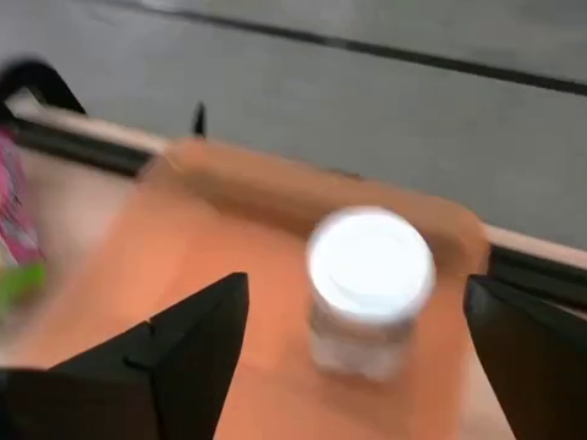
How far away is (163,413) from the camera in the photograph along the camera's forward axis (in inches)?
2.47

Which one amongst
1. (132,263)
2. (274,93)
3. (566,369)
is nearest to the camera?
(566,369)

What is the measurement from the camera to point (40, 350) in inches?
9.91

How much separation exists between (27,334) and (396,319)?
0.781 ft

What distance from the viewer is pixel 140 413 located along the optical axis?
0.186ft

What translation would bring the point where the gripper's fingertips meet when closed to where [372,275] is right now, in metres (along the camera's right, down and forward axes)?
(0.010, 0.001, 0.033)

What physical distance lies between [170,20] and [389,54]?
1101mm

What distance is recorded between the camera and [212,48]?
187.9cm

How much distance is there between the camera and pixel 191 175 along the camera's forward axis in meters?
0.26

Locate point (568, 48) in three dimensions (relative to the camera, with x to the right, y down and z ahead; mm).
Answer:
(1252, -784, 1714)

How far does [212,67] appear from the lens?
180.1 centimetres

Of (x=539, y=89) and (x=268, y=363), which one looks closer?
(x=268, y=363)

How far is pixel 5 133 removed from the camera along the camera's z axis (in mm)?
305

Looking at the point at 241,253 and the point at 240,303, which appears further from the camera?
the point at 241,253

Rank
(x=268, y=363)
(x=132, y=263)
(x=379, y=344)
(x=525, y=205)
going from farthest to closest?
(x=525, y=205)
(x=132, y=263)
(x=268, y=363)
(x=379, y=344)

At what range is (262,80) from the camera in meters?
1.73

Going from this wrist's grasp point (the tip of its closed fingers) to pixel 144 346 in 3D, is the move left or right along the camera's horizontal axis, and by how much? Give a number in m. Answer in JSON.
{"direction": "left", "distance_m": 0.042}

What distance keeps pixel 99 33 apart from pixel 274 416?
2226 millimetres

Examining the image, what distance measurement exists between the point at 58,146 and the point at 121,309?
155 mm

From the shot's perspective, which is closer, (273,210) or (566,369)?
(566,369)

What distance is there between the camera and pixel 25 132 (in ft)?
1.09

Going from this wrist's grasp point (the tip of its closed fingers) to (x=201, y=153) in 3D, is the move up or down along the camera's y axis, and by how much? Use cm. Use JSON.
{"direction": "up", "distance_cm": 5.9}

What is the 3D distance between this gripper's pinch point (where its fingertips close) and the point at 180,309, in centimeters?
4.9

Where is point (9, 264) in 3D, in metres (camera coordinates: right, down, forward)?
(-0.162, 0.026, 0.237)

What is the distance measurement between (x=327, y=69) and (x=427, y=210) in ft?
5.50

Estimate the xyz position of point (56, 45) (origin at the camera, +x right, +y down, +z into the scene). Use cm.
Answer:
(-110.8, -81.9, 193.4)

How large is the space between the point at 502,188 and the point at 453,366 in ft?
4.24
